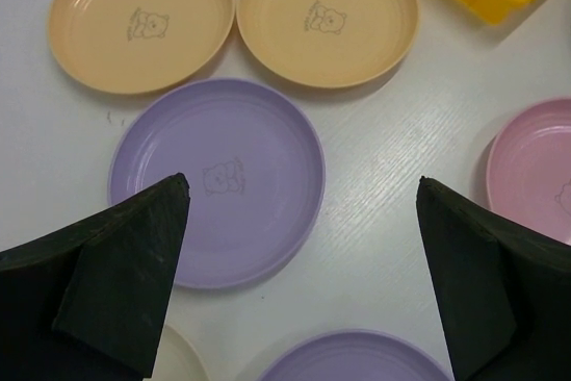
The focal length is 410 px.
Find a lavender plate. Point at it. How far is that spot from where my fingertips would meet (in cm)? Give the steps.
Where the fingertips would meet: at (304, 187), depth ≈ 14.9 cm
Lavender plate: at (247, 149), depth ≈ 40.5 cm
Forward = object depth − fingertip depth = 40.5 − 14.9 = 25.6 cm
Right of the fingertips ≈ -6.9 cm
Down from the fingertips ≈ -0.6 cm
Straight-line distance = √(forward² + right² + down²) = √(25.6² + (-6.9)² + (-0.6)²) = 26.5 cm
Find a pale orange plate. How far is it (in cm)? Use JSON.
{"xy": [143, 16], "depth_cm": 45.6}
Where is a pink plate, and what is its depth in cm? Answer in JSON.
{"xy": [570, 172], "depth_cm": 40.5}
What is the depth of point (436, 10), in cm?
47.2
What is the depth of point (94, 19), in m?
0.452
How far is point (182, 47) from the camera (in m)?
0.443
